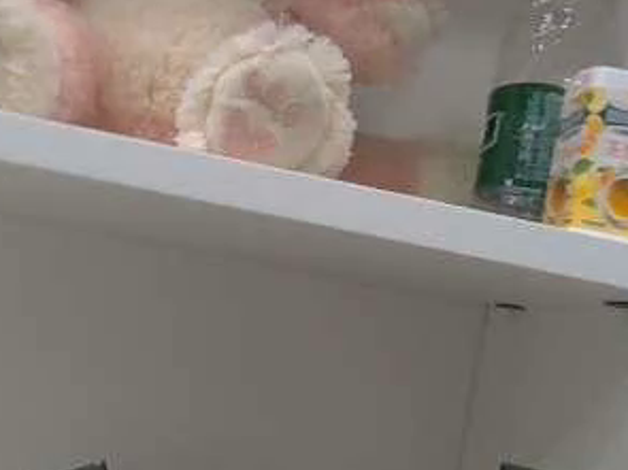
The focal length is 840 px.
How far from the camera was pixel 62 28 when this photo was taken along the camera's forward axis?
1.189 ft

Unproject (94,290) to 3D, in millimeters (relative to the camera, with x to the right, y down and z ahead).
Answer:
(-141, 36, 526)

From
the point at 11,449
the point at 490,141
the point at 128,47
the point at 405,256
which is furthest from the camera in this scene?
the point at 11,449

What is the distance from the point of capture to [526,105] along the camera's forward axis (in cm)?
43.0

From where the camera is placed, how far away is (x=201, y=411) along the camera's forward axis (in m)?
0.530

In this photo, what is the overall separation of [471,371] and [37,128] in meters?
0.356

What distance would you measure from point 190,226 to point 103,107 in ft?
0.232

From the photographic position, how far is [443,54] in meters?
0.573

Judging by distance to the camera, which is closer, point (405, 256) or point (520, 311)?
point (405, 256)

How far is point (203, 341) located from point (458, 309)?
0.560ft

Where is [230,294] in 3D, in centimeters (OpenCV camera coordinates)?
(-5.4, 3.9, 53.8)

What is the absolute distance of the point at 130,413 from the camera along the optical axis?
0.523 meters

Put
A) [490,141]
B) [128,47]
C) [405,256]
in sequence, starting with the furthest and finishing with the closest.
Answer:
[490,141], [128,47], [405,256]

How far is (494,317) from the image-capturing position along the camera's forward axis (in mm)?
549

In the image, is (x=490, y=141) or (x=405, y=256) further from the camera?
(x=490, y=141)

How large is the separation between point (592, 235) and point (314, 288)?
8.73 inches

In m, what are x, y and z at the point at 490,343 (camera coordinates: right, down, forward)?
(0.114, 0.071, 0.547)

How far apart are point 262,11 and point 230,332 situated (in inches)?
8.18

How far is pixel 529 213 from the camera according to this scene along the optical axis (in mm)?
417

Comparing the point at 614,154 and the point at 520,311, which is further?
the point at 520,311

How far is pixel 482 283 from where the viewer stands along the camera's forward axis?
417mm

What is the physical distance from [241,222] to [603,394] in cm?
18.8

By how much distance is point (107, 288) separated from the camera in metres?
0.527
